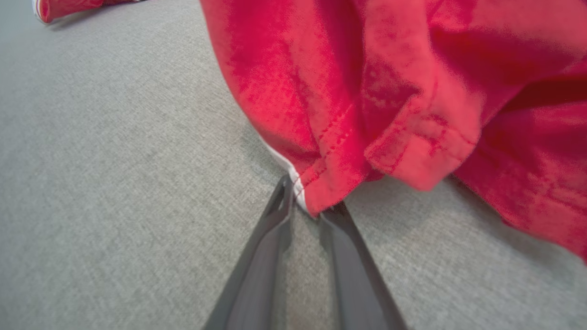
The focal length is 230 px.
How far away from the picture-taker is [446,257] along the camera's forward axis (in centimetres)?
8.1

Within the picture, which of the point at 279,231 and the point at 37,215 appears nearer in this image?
the point at 279,231

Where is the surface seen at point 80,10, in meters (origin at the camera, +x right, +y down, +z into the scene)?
(-0.249, -0.180, 0.261)

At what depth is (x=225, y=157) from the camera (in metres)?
0.115

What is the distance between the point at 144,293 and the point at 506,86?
0.134 metres

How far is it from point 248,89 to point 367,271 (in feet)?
0.210

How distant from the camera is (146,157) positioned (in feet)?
0.399

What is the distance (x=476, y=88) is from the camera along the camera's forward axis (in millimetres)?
60

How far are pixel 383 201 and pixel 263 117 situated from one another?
5.7 cm

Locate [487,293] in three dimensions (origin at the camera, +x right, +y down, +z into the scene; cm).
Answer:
(6.3, 4.2, 7.4)

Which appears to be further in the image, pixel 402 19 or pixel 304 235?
pixel 304 235

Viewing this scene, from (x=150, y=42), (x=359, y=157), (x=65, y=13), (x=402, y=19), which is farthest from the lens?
(x=65, y=13)

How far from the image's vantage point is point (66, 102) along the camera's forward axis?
0.528 feet

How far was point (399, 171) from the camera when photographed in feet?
0.198

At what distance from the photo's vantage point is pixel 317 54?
0.216ft

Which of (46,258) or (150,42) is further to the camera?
(150,42)

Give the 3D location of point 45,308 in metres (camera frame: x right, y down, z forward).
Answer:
(-0.101, 0.059, 0.091)

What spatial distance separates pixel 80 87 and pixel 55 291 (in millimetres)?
144

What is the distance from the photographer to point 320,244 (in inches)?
3.44

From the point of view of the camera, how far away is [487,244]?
0.269ft

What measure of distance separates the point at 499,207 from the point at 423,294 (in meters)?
0.039

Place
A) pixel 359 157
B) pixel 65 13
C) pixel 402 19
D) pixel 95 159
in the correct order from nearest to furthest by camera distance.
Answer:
pixel 402 19
pixel 359 157
pixel 95 159
pixel 65 13

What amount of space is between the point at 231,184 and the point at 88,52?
207 mm
